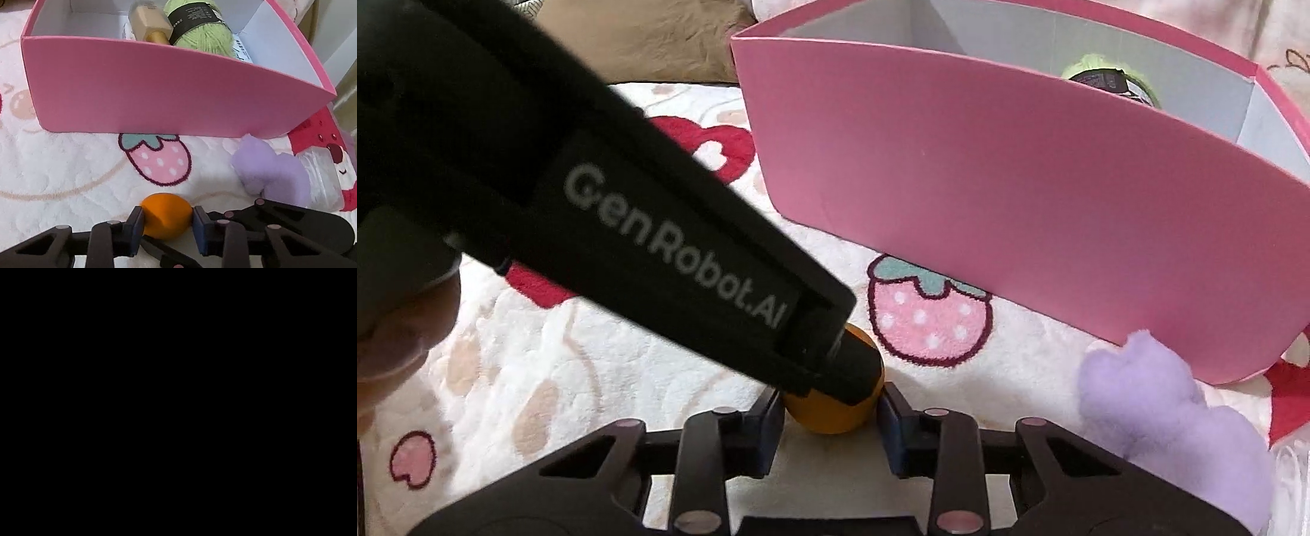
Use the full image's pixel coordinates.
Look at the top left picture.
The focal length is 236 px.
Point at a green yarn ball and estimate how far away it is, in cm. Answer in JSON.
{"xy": [200, 27], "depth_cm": 23.0}
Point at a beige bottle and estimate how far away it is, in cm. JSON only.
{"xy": [150, 25], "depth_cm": 22.3}
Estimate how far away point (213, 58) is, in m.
0.14
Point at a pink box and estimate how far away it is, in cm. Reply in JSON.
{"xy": [163, 101], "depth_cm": 18.4}
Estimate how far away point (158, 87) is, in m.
0.17
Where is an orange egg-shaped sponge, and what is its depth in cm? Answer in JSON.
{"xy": [166, 219], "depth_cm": 15.5}
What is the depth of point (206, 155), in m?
0.24
